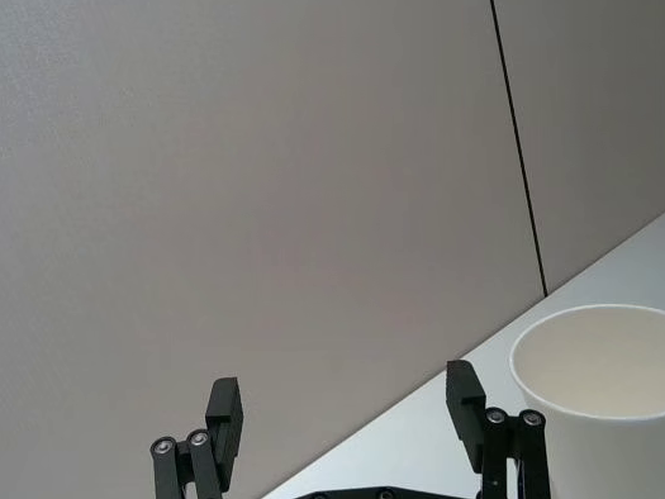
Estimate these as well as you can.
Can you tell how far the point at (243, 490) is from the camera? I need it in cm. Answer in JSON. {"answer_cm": 37.1}
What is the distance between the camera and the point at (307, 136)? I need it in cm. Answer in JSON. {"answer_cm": 35.1}
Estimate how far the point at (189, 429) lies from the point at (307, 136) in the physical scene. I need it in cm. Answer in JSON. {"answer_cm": 21.7}
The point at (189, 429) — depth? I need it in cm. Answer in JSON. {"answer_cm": 34.2}
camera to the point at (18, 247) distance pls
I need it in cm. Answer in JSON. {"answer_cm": 27.2}
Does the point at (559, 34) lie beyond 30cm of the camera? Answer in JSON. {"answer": true}
